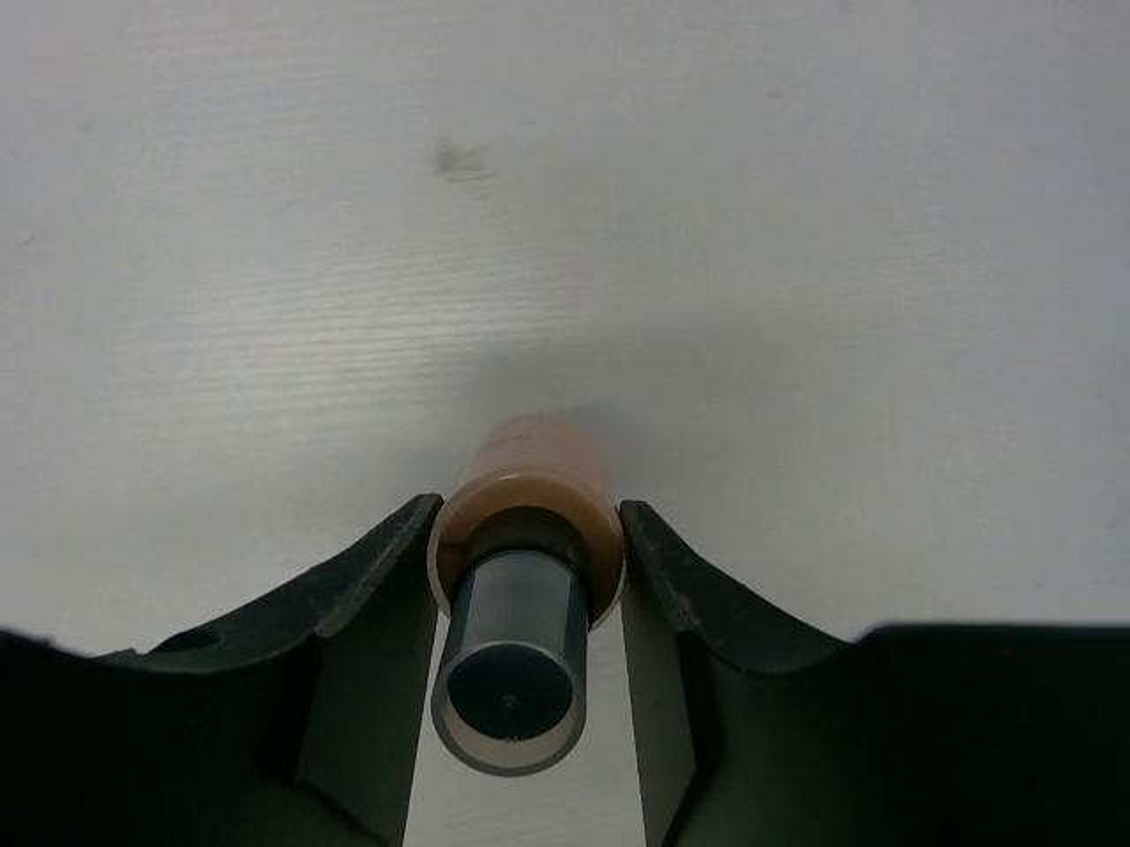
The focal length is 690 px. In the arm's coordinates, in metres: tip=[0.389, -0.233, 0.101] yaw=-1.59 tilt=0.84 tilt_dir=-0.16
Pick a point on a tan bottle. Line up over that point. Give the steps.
Tan bottle: at (527, 463)
Going straight down, the gripper lands at: (531, 514)
Gap right in the image ≈ -0.003 m
Gap up in the image ≈ 0.014 m
Image right, in the arm's axes = (cos(yaw), sin(yaw)) = (cos(-1.59), sin(-1.59)) = (-0.019, -1.000)
Image up, in the arm's axes = (-sin(yaw), cos(yaw)) = (1.000, -0.019)
Move = gap right × image right + gap up × image up = -0.003 × (-0.019, -1.000) + 0.014 × (1.000, -0.019) = (0.014, 0.003) m
New position = tip + move = (0.389, -0.233) + (0.014, 0.003) = (0.403, -0.230) m
Length of the move = √(0.014² + 0.003²) = 0.014 m
Lined up before moving (within 0.02 m)? 0.014 < 0.02, so yes
